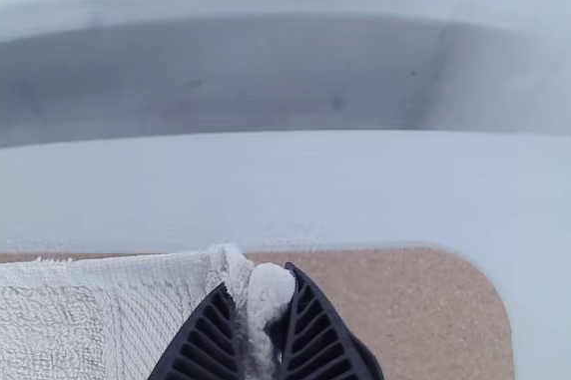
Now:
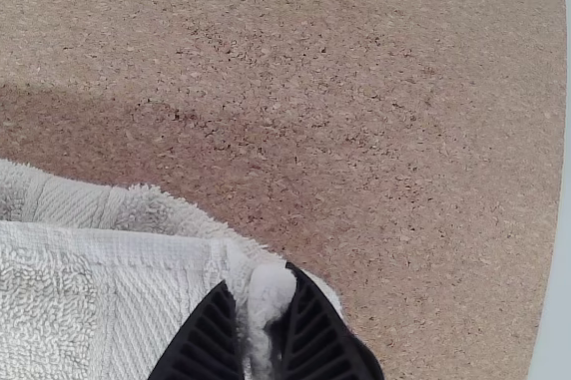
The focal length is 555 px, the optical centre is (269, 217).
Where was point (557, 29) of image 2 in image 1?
out of view
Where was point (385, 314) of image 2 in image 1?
out of view
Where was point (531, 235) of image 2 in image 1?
out of view
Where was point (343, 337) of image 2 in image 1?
on the gripper
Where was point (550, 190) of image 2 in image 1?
out of view
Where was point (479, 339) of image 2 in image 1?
out of view
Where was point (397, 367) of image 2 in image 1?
out of view
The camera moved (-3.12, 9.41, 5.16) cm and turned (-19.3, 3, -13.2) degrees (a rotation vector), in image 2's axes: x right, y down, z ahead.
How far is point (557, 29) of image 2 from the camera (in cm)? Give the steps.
In image 1: out of view, so can't triangulate
Depth ≈ 17.0 cm
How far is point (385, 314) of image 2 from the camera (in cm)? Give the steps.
In image 1: out of view, so can't triangulate
Depth ≈ 15.9 cm
